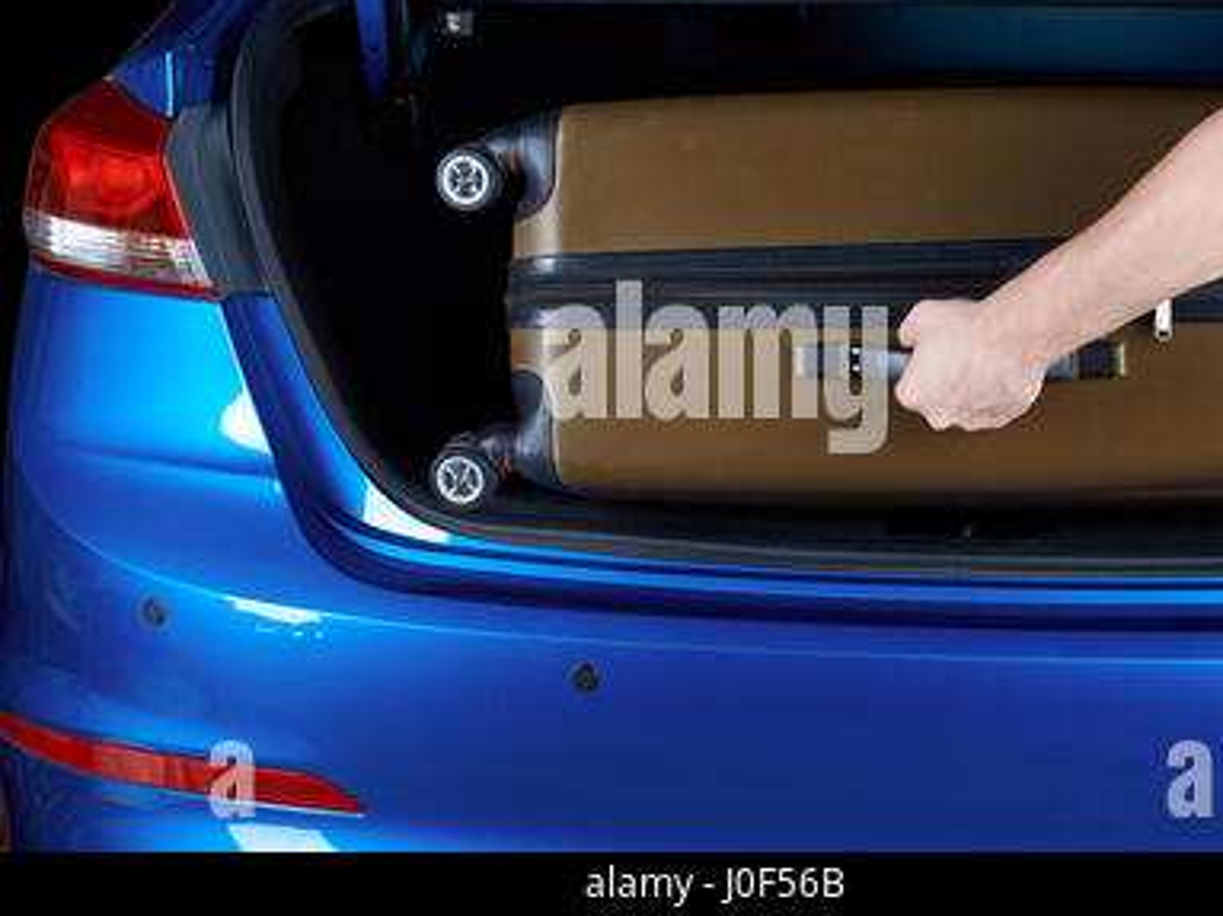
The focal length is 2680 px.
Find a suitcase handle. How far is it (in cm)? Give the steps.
Position in the image: (902, 359)
Opposite edges: (796, 365), (1125, 365)
Size in the image = 1125 - 796 = 329 px
Actual size ~ 24.0 cm
Depth = focal length * actual size / size in the image = 2680 * 24.0 / 329 = 195.5 cm
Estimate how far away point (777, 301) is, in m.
1.974
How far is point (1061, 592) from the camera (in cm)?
194.6
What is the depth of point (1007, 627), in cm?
192.0
